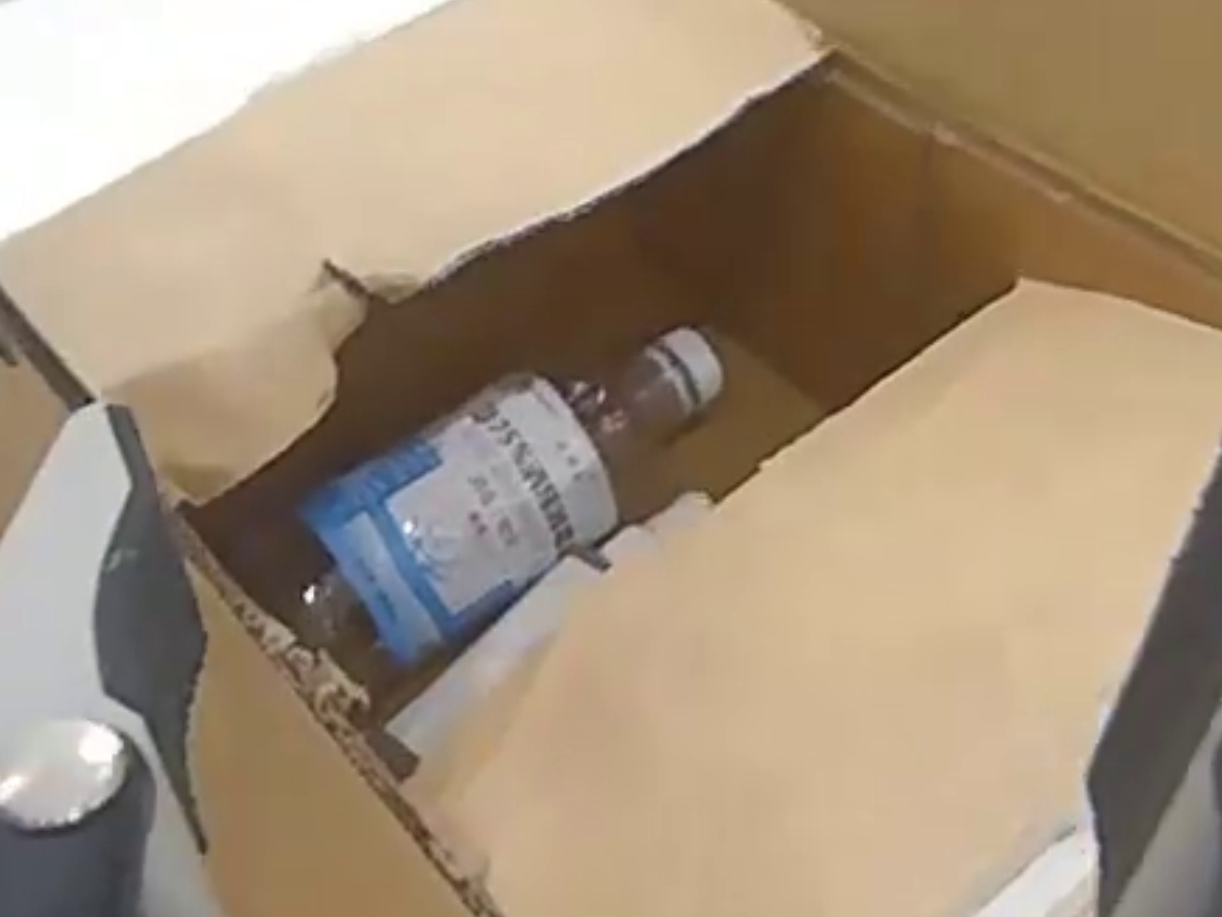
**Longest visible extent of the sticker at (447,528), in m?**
Roughly 0.085 metres at its longest.

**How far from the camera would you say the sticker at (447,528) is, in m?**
0.413 metres.

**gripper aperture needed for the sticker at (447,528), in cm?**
It's about 6.1 centimetres across.

